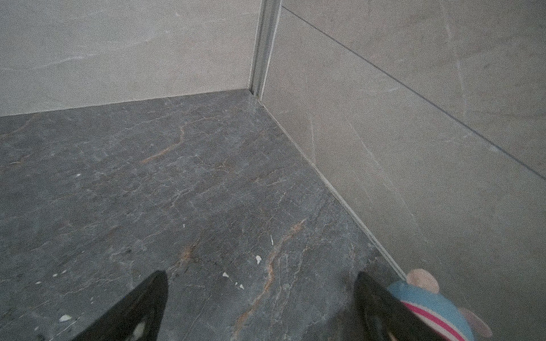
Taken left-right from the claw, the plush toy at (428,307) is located 18.2 cm right.
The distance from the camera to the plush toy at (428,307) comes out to 20.4 cm.
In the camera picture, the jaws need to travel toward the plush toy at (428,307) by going down.
